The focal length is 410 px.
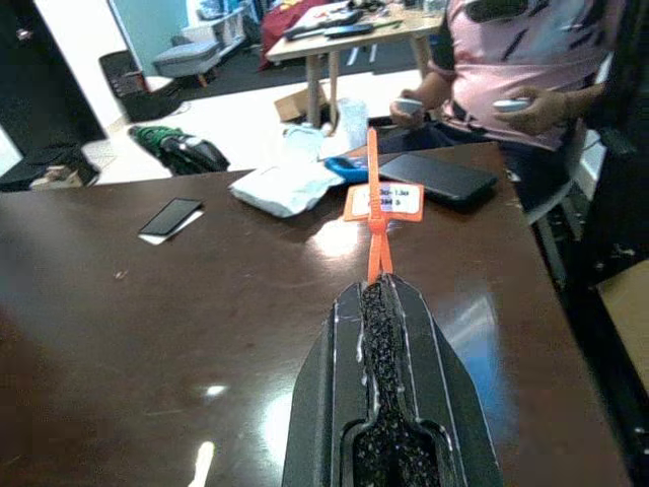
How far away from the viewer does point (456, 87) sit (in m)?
0.96

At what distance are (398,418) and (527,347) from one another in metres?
0.28

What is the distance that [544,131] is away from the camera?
801mm

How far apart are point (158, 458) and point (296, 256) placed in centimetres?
23.2

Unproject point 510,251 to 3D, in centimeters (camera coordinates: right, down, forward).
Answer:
(17.4, 0.7, 39.5)

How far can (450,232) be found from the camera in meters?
0.44

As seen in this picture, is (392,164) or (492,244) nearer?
(492,244)

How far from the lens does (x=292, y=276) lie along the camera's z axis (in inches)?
17.11

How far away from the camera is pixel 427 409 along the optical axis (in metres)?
0.07

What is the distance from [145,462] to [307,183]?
0.34 m

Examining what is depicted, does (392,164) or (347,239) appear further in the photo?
(392,164)

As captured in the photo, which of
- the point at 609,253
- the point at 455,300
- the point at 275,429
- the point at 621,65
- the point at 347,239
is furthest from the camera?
the point at 609,253

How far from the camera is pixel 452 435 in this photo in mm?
63

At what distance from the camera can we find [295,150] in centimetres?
57.0

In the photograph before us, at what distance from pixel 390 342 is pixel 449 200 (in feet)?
1.34

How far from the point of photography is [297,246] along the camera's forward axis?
1.556 ft

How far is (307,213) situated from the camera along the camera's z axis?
524 millimetres

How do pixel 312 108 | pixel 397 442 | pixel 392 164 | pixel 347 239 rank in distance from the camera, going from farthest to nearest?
pixel 312 108 → pixel 392 164 → pixel 347 239 → pixel 397 442

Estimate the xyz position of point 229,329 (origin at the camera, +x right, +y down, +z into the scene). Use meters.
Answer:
(-0.093, 0.081, 0.391)

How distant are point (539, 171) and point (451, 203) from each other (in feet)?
1.63

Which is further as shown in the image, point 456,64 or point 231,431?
point 456,64

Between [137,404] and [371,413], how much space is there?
337 millimetres

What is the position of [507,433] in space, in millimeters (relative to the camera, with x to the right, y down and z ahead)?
(115, 122, 264)
